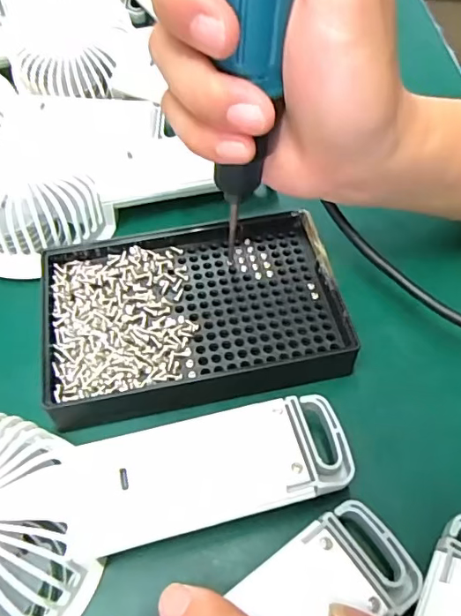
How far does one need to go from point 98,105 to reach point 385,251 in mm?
199

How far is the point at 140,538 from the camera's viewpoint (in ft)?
0.582

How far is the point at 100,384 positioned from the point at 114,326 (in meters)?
0.031

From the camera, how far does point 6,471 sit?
0.567 ft

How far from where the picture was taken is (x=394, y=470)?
8.24 inches

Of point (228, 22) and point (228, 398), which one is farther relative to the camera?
point (228, 398)

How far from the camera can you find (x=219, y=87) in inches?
6.68

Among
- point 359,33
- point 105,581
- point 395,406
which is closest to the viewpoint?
point 359,33

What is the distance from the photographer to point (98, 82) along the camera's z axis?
0.326 metres

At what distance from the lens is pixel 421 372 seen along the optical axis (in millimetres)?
238

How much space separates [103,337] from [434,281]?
180 millimetres

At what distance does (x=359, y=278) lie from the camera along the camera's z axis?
27.1cm

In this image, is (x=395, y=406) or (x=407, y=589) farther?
(x=395, y=406)

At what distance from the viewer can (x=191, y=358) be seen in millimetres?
227

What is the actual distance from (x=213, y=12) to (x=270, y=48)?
0.077ft

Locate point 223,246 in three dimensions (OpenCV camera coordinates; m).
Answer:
(-0.004, -0.032, 0.267)

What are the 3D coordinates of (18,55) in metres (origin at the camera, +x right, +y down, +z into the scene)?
(-0.144, -0.171, 0.346)

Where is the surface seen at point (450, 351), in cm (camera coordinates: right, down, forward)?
(10.8, 2.1, 24.4)

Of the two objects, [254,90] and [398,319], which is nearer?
[254,90]

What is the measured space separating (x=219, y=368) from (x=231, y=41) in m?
0.129

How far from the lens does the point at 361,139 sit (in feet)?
0.590

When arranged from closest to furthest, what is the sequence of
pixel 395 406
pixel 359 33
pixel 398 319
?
pixel 359 33
pixel 395 406
pixel 398 319

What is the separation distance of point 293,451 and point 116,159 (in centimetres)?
19.9
